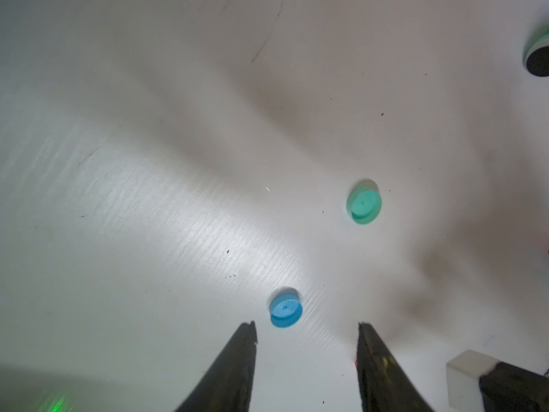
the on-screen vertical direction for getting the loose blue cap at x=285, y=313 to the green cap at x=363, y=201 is up
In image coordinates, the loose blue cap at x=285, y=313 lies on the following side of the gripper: left.
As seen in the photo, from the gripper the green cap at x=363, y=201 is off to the right.
